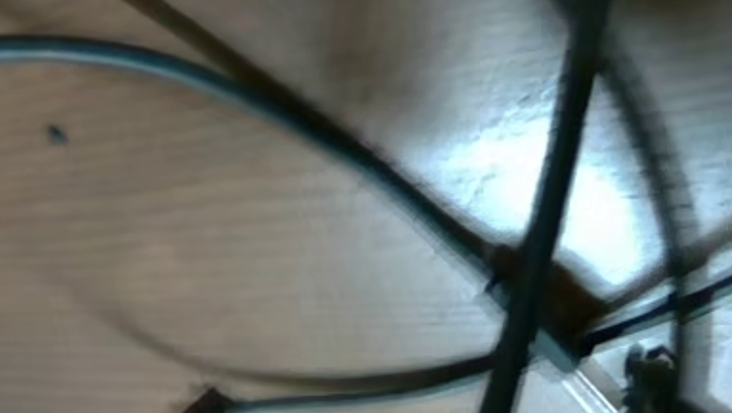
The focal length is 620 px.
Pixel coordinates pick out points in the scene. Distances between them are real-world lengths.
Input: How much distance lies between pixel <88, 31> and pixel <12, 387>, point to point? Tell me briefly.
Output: The Euclidean distance from pixel <88, 31> to pixel <12, 387> measures 5.6 inches.
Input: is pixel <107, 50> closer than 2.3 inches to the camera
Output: nope
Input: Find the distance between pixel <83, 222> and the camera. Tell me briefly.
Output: From the lens, pixel <83, 222> is about 6.2 inches away.
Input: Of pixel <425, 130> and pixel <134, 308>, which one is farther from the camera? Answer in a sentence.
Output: Between pixel <425, 130> and pixel <134, 308>, the one that lies farther from the camera is pixel <134, 308>.
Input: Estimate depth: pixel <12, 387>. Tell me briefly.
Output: The range from the camera to pixel <12, 387> is 8.4 inches.
